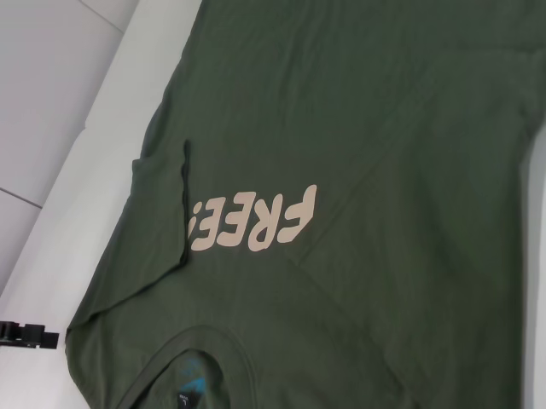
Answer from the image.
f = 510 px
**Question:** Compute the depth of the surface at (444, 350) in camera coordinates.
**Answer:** It's roughly 0.261 m from the lens.

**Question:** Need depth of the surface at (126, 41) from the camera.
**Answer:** The depth is 1.004 m.

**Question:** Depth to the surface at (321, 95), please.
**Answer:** Looks like 0.450 m.

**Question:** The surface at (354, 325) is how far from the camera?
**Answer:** Its depth is about 0.313 m.

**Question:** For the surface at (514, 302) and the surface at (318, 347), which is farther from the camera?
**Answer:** The surface at (318, 347) is further.

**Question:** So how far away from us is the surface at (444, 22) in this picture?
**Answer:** Estimated at 0.378 m.

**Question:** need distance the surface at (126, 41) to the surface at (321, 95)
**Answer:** Around 0.681 m, point to point.

